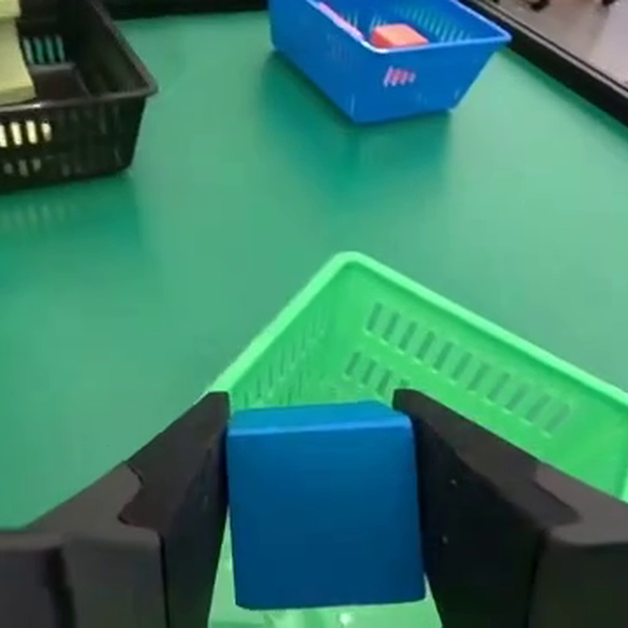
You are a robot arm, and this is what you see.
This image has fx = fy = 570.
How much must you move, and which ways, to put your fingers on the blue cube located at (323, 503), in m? Move 0.000 m right, 0.001 m down and 0.025 m back.
